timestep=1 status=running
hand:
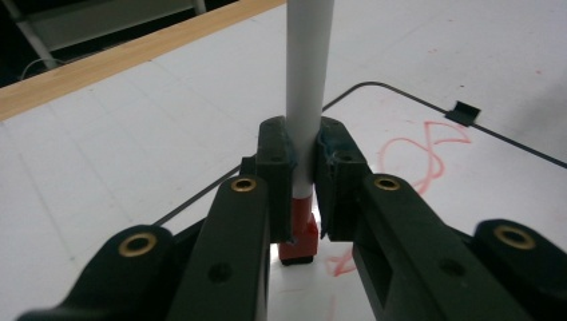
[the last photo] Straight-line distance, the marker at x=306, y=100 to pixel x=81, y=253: 142 millimetres.
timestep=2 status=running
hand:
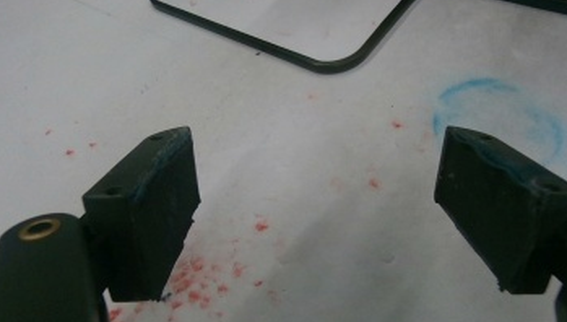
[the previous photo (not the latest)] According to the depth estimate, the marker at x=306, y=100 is 70 millimetres from the camera.
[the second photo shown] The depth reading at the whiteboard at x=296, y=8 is 195 millimetres.
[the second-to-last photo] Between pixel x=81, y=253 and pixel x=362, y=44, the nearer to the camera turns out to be pixel x=81, y=253.
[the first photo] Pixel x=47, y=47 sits 1207 millimetres from the camera.
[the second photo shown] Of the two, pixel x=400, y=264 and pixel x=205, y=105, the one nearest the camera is pixel x=400, y=264.
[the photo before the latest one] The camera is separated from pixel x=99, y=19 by 1287 millimetres.
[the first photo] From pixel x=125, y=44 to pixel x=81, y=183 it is 230 millimetres.
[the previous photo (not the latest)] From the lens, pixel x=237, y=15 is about 374 millimetres away.
